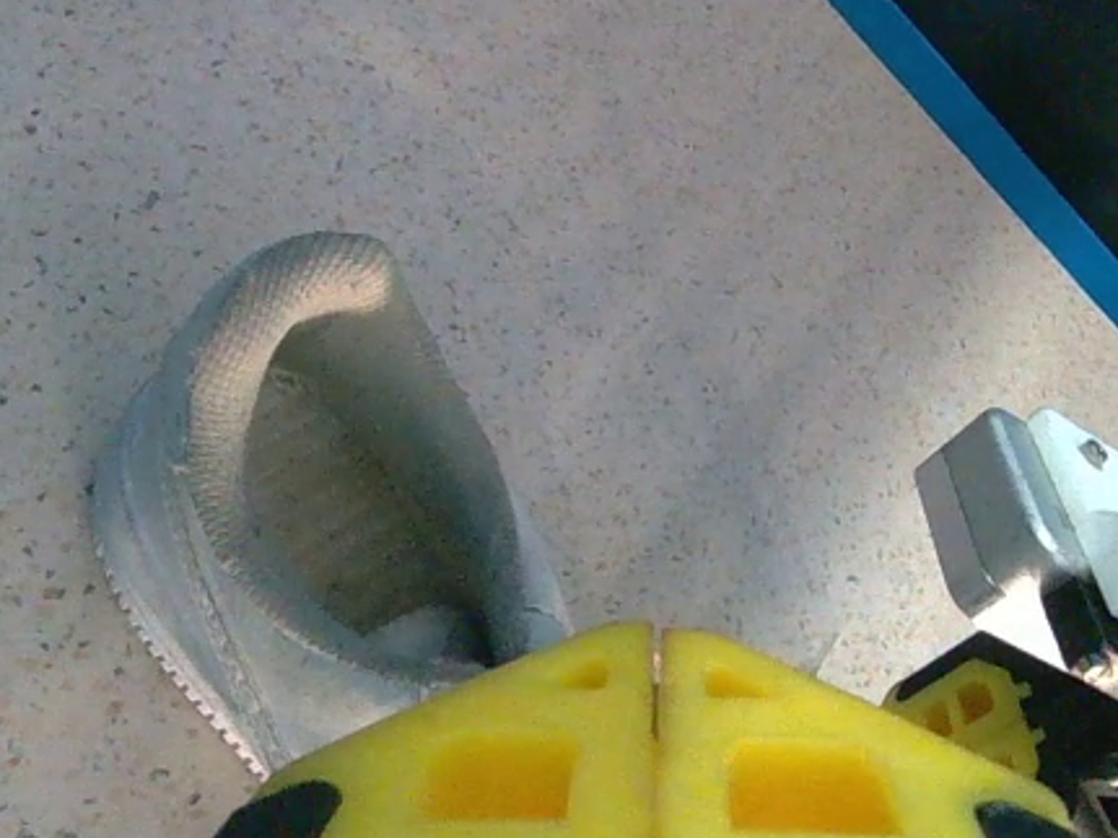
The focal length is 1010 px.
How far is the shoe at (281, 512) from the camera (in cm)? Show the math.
Actual size ≈ 9.9 cm
Edge pixels: (121, 598), (469, 413)
Apparent size = √((469 − 121)² + (598 − 413)²) = 394 px
Distance = focal length × actual size ÷ apparent size = 1010 × 9.9 ÷ 394 = 25.4 cm
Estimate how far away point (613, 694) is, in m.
0.077
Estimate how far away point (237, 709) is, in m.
0.218
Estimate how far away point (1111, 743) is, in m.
0.213
